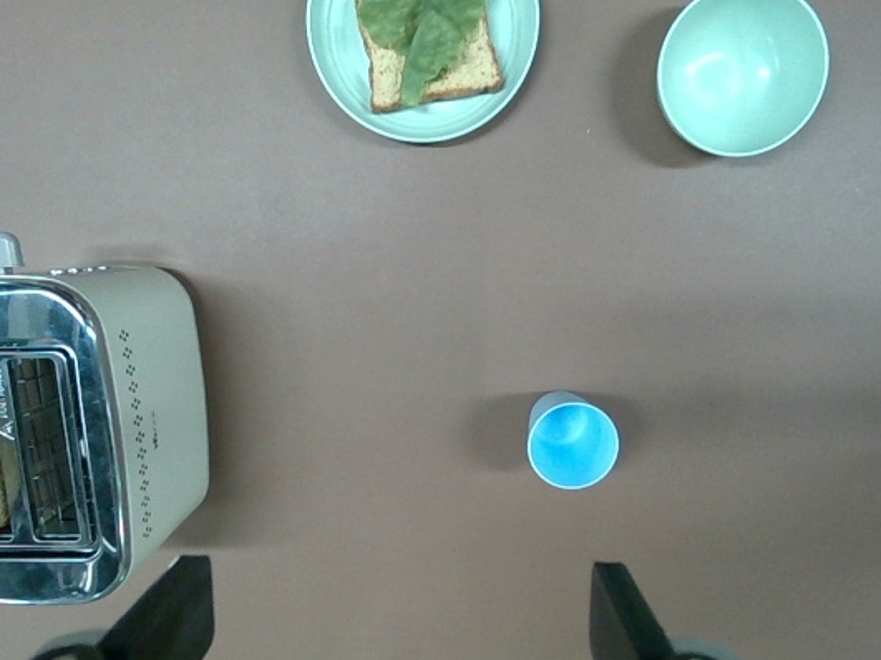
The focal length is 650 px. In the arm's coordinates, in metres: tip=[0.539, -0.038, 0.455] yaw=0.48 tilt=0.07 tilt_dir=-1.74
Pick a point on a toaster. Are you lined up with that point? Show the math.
Toaster: pixel (85, 355)
Going straight down, the gripper lands at: (453, 349)
Error right in the image: about -0.255 m
Error up in the image: about 0.025 m
Image right, in the arm's axes = (cos(yaw), sin(yaw)) = (cos(0.48), sin(0.48)) = (0.887, 0.462)
Image up, in the arm's axes = (-sin(yaw), cos(yaw)) = (-0.462, 0.887)
Move = error right * image right + error up * image up = -0.255 * (0.887, 0.462) + 0.025 * (-0.462, 0.887) = (-0.238, -0.096) m
Target = tip + move = (0.539, -0.038) + (-0.238, -0.096) = (0.301, -0.134) m
Length of the move = sqrt((-0.238)^2 + (-0.096)^2) = 0.257 m
Lined up (within 0.02 m)? 0.257 >= 0.02, so no
